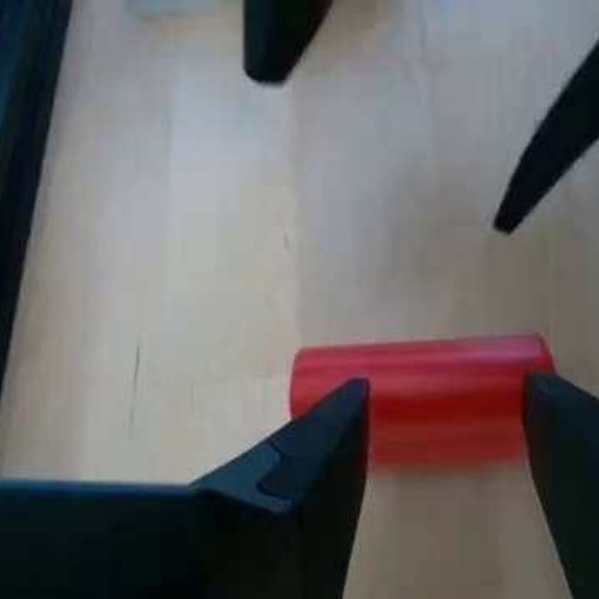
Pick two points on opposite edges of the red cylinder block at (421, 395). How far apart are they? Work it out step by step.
Physical size ≈ 2.9 cm
Edge pixels: (419, 341), (425, 462)
Apparent size = √((425 − 419)² + (462 − 341)²) = 121 px
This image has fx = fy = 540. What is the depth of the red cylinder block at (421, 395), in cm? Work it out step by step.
Depth = focal length × physical size / apparent size = 540 × 2.9 / 121 = 12.9 cm
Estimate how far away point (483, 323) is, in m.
0.15
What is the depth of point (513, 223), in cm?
9.9
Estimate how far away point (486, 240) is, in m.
0.16
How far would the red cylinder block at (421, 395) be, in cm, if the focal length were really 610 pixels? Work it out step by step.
Depth = focal length × physical size / apparent size = 610 × 2.9 / 121 = 14.6 cm
